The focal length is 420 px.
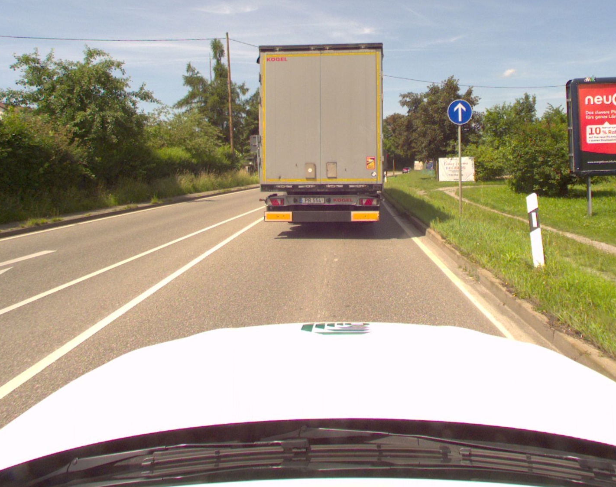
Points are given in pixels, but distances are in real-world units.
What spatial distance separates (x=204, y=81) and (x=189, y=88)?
187cm

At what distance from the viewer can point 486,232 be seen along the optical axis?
25.0 feet

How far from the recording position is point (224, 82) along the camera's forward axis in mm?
38310

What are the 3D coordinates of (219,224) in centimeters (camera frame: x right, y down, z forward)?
(-230, -54, 1124)

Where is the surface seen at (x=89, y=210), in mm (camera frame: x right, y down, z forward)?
(-7441, -1189, 14787)

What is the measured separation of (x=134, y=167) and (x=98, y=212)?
5.85m

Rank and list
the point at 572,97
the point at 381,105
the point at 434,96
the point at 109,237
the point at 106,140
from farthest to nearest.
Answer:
the point at 434,96 > the point at 106,140 > the point at 572,97 > the point at 109,237 > the point at 381,105

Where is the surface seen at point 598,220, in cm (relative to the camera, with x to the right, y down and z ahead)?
(805, -64, 1132)

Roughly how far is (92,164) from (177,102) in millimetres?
26056

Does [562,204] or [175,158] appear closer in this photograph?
[562,204]

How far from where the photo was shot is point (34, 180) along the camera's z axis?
12874 mm

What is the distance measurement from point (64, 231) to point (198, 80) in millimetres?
31850

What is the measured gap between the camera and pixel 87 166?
15.9 meters

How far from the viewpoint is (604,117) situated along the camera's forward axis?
11441mm

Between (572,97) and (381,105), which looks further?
(572,97)

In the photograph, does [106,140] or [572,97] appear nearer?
[572,97]

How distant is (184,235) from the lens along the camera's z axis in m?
9.63

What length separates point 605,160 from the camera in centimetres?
1166

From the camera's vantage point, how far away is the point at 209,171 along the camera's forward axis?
93.7ft

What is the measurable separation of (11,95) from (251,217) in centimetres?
1156

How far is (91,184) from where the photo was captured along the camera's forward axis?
16386 millimetres

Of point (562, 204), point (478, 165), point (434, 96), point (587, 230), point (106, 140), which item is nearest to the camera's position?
point (587, 230)

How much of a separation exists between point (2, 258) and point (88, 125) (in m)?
9.44
